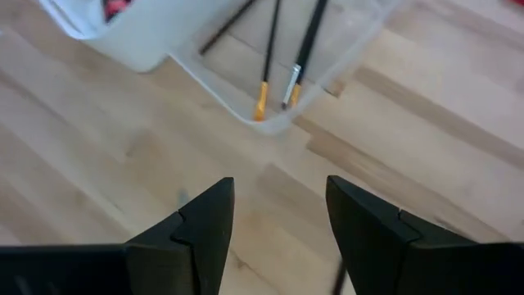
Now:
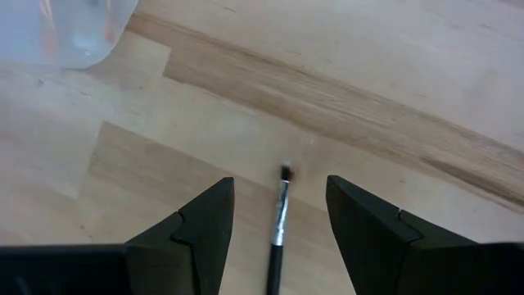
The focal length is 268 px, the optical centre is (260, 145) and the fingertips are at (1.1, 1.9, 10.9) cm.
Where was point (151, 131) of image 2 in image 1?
[293, 172]
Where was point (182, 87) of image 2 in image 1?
[314, 155]
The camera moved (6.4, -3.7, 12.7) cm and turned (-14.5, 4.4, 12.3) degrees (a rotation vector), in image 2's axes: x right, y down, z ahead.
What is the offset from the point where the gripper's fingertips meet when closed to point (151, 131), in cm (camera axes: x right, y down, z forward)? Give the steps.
In image 1: (293, 172)
Lens distortion: small
With the camera's turn undone = (293, 172) rotated by (14.5, -4.4, -12.3) degrees = (270, 99)
Parallax in x = 270 - 151 = 119 px
Pixels from centre = 270 - 260 = 10 px
Depth = (focal length × move right - pixels from centre × move ahead) / parallax = (268 × 6.4 - 10 × 12.7) / 119 = (1715.2 - 127) / 119 = 1588.2 / 119 = 13.3 cm
Right of the camera = (x - centre x) × depth / focal length = (151 - 260) × 13.3 / 268 = -5.4 cm
Down from the camera = (y - centre y) × depth / focal length = (131 - 145) × 13.3 / 268 = -0.7 cm
From the fingertips = (right, down, depth) - fingertips = (-5.4, -0.7, 13.3) - (1.1, 1.9, 10.9) = (-6.5, -2.6, 2.4) cm
Would the fingertips close on that exact spot? no
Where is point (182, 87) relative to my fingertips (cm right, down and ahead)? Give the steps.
In image 1: (314, 155)
Lens distortion: small
With the camera's turn undone = (314, 155) rotated by (14.5, -4.4, -12.3) degrees = (288, 77)
Parallax in x = 288 - 182 = 106 px
Pixels from centre = 288 - 260 = 28 px
Depth = (focal length × move right - pixels from centre × move ahead) / parallax = (268 × 6.4 - 28 × 12.7) / 106 = (1715.2 - 355.6) / 106 = 1359.6 / 106 = 12.8 cm
Right of the camera = (x - centre x) × depth / focal length = (182 - 260) × 12.8 / 268 = -3.7 cm
Down from the camera = (y - centre y) × depth / focal length = (87 - 145) × 12.8 / 268 = -2.8 cm
From the fingertips = (right, down, depth) - fingertips = (-3.7, -2.8, 12.8) - (1.1, 1.9, 10.9) = (-4.8, -4.7, 1.9) cm
Would the fingertips close on that exact spot? no
